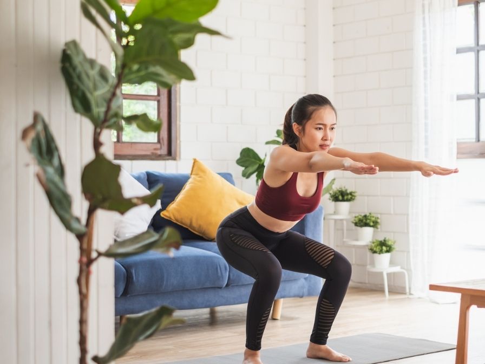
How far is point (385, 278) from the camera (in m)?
5.719
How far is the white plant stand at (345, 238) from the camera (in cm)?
595.7
